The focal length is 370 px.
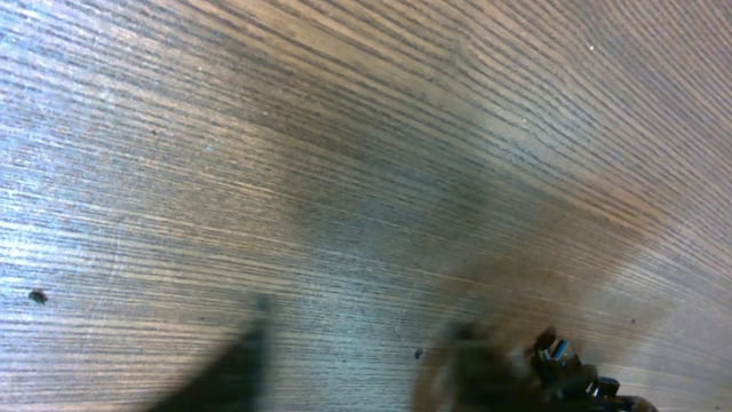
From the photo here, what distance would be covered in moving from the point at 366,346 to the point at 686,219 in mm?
183

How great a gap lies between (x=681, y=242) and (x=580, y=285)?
0.07 m

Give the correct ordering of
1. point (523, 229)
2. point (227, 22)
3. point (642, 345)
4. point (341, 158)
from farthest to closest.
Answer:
1. point (642, 345)
2. point (523, 229)
3. point (341, 158)
4. point (227, 22)

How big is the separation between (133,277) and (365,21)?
0.310 ft

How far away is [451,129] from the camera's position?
0.12 metres

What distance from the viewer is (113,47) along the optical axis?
0.08 metres

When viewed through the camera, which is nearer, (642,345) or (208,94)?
(208,94)

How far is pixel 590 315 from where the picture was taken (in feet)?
0.66

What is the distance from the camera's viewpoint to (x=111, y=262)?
99 mm

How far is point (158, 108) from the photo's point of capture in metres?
0.09

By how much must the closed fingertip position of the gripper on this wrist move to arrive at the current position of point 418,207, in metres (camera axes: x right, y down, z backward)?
(0.019, -0.034, -0.033)

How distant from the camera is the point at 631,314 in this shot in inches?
8.56

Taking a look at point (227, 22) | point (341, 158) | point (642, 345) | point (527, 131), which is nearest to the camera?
point (227, 22)

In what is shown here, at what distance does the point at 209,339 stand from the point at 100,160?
0.06m

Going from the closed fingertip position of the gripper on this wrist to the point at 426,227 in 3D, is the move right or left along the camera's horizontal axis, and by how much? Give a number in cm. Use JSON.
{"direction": "right", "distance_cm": 2.2}

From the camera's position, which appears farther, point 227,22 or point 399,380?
point 399,380

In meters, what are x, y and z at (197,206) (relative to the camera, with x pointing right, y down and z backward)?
(-0.046, 0.000, -0.101)

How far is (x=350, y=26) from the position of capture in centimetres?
9.6

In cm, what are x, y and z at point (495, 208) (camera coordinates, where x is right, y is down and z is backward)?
(4.9, 0.1, -14.1)

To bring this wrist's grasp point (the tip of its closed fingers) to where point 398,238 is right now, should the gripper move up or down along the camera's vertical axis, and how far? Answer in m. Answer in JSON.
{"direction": "up", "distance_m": 0.023}

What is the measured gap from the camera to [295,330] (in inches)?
5.17

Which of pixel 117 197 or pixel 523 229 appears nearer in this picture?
pixel 117 197

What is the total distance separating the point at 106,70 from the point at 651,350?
0.33 meters

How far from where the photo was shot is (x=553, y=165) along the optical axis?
0.14 meters

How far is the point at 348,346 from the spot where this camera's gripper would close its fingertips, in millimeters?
53

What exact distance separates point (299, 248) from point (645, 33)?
0.14 meters

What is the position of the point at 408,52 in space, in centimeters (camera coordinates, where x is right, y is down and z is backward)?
(1.2, -4.4, -10.4)
